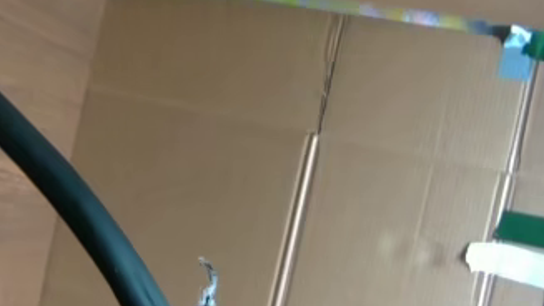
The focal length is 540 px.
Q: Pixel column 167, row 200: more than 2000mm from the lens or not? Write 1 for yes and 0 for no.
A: 0
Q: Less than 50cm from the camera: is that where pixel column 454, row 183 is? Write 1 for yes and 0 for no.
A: 0
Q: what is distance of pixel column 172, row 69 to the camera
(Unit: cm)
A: 96.7
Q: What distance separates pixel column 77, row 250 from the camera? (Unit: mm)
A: 974
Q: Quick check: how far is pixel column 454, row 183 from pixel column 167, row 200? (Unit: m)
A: 0.478
